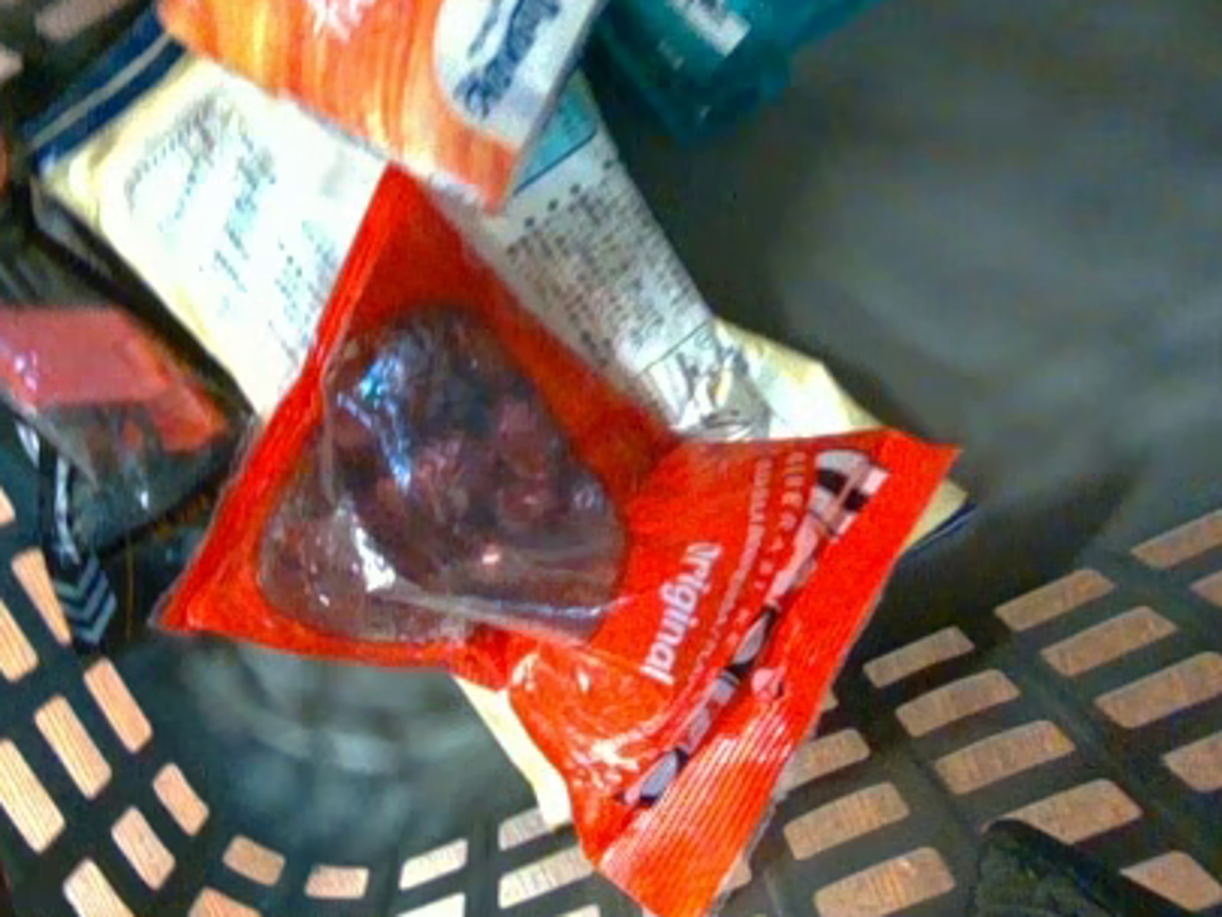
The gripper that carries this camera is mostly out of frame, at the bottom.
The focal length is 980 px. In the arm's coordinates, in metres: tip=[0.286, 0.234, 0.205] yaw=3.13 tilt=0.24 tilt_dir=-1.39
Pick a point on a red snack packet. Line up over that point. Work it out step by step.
Red snack packet: at (478, 529)
Where the gripper would land: (515, 598)
Gap right in the image ≈ -0.008 m
Gap up in the image ≈ 0.012 m
Image right, in the arm's axes = (cos(yaw), sin(yaw)) = (cos(3.13), sin(3.13)) = (-1.000, 0.012)
Image up, in the arm's axes = (-sin(yaw), cos(yaw)) = (-0.012, -1.000)
Move = gap right × image right + gap up × image up = -0.008 × (-1.000, 0.012) + 0.012 × (-0.012, -1.000) = (0.008, -0.012) m
New position = tip + move = (0.286, 0.234) + (0.008, -0.012) = (0.294, 0.222) m
Length of the move = √(0.008² + (-0.012)²) = 0.014 m
Lined up before the move (within 0.02 m)? 0.014 < 0.02, so yes
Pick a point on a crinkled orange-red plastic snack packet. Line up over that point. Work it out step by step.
Crinkled orange-red plastic snack packet: at (429, 67)
Where the gripper would land: (515, 598)
Gap right in the image ≈ -0.018 m
Gap up in the image ≈ 0.099 m
Image right, in the arm's axes = (cos(yaw), sin(yaw)) = (cos(3.13), sin(3.13)) = (-1.000, 0.012)
Image up, in the arm's axes = (-sin(yaw), cos(yaw)) = (-0.012, -1.000)
Move = gap right × image right + gap up × image up = -0.018 × (-1.000, 0.012) + 0.099 × (-0.012, -1.000) = (0.017, -0.099) m
New position = tip + move = (0.286, 0.234) + (0.017, -0.099) = (0.303, 0.135) m
Length of the move = √(0.017² + (-0.099)²) = 0.100 m
Lined up before the move (within 0.02 m)? 0.100 ≥ 0.02, so no
